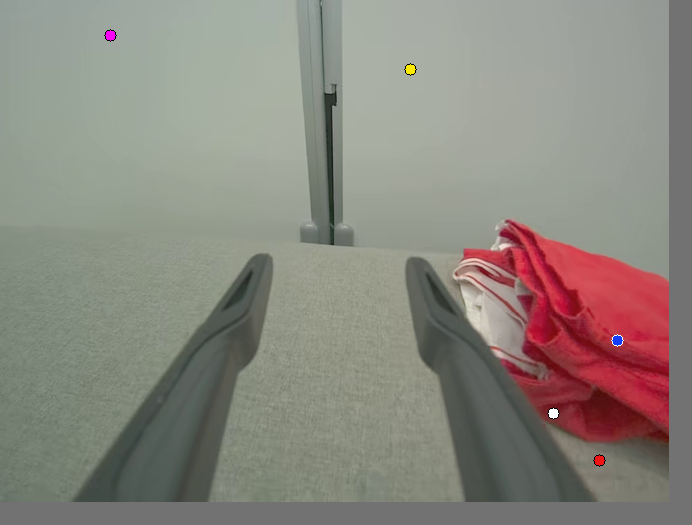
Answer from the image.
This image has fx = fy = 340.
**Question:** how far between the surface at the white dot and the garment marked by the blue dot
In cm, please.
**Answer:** 6.0 cm

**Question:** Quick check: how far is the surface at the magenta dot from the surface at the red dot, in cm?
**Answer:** 82.5 cm

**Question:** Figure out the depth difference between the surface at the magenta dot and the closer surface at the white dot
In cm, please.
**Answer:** 38.2 cm

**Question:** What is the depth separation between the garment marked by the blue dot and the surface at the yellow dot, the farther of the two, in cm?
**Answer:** 35.8 cm

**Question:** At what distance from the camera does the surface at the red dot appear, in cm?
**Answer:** 18.3 cm

